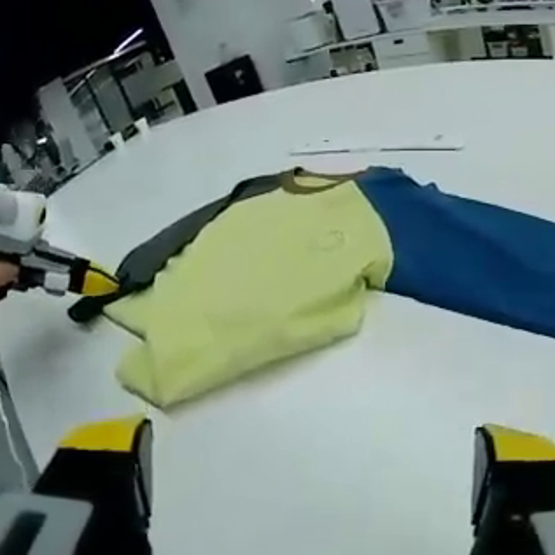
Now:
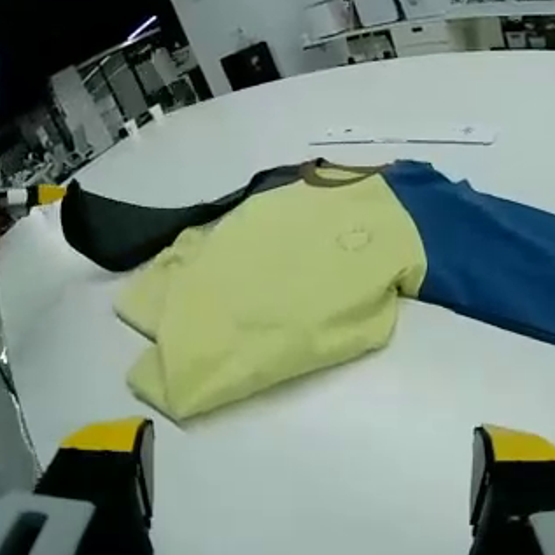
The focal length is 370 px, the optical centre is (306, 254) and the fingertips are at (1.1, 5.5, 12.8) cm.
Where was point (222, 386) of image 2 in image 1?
[204, 375]
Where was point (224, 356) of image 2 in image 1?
[207, 348]
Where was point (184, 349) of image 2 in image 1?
[170, 344]
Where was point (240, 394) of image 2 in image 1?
[220, 381]
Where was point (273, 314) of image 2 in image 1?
[253, 310]
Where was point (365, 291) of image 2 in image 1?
[336, 286]
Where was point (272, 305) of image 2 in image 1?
[251, 301]
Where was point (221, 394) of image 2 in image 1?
[203, 382]
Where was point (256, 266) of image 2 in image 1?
[237, 268]
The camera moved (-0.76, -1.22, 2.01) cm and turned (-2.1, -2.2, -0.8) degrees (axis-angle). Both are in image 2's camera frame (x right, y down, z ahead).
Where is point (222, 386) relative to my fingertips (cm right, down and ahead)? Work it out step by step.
Same point in image 1: (204, 375)
Lens distortion: small
Corrected for the turn = (204, 375) rotated by (2.1, 2.2, 0.8) degrees = (219, 358)
Shift in y = 358 - 386 = -28 px
Pixels from centre = 358 - 254 = 104 px
Depth = (focal length * move down - pixels from centre * move ahead) / shift = (370 * (-1.22) - 104 * 2.01) / (-28) = (-451.4 - 209.04) / (-28) = -660.44 / (-28) = 23.6 cm
Right of the camera ≈ -5.7 cm
Down from the camera ≈ 9.1 cm
From the fingertips = (right, down, depth) - fingertips = (-5.7, 9.1, 23.6) - (1.1, 5.5, 12.8) = (-6.8, 3.6, 10.8) cm
Between the fingers? no
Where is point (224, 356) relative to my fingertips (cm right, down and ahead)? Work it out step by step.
Same point in image 1: (207, 348)
Lens distortion: small
Corrected for the turn = (207, 348) rotated by (2.1, 2.2, 0.8) degrees = (222, 332)
Shift in y = 332 - 356 = -24 px
Pixels from centre = 332 - 254 = 78 px
Depth = (focal length * move down - pixels from centre * move ahead) / shift = (370 * (-1.22) - 78 * 2.01) / (-24) = (-451.4 - 156.78) / (-24) = -608.18 / (-24) = 25.3 cm
Right of the camera ≈ -5.9 cm
Down from the camera ≈ 7.3 cm
From the fingertips = (right, down, depth) - fingertips = (-5.9, 7.3, 25.3) - (1.1, 5.5, 12.8) = (-7.0, 1.8, 12.5) cm
Between the fingers? no
